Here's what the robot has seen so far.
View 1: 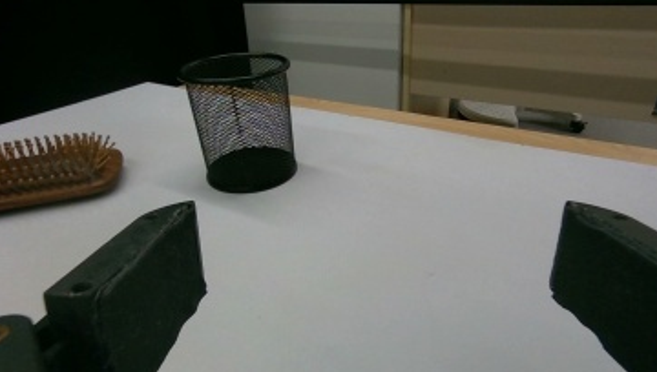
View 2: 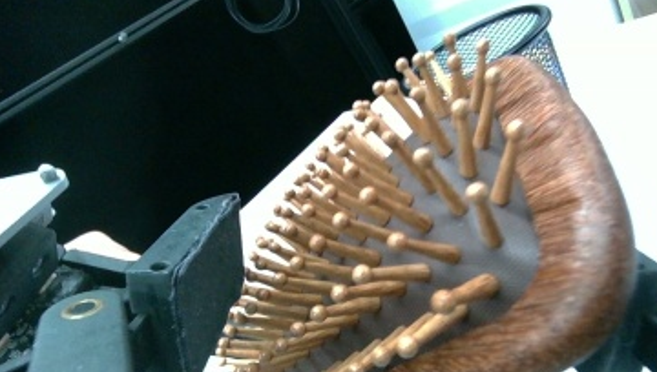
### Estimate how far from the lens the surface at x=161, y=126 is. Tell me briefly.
The depth of the surface at x=161, y=126 is 129.7 centimeters.

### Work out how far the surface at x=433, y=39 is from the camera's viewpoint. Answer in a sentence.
Measured from the camera, the surface at x=433, y=39 is 165.7 centimeters away.

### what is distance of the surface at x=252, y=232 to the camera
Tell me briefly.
The surface at x=252, y=232 sits 48.1 centimeters from the camera.

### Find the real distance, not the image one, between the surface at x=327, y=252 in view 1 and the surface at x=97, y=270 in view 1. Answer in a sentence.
The actual distance between the surface at x=327, y=252 in view 1 and the surface at x=97, y=270 in view 1 is close to 20.2 centimeters.

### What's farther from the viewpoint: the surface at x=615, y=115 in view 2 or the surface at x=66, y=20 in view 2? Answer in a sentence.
Comparing the surface at x=615, y=115 in view 2 with the surface at x=66, y=20 in view 2, the object at greater depth is the surface at x=66, y=20 in view 2.

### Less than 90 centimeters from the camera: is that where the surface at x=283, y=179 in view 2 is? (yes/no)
Yes

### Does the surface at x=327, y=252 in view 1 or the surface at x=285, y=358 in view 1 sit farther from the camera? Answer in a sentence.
Looking at the surface at x=327, y=252 in view 1 and the surface at x=285, y=358 in view 1, the one further back is the surface at x=327, y=252 in view 1.

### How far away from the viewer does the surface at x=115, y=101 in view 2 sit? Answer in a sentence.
The image puts the surface at x=115, y=101 in view 2 at a depth of 121.0 centimeters.

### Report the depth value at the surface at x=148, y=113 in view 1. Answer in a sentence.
The distance between the lens and the surface at x=148, y=113 in view 1 is 54.7 centimeters.

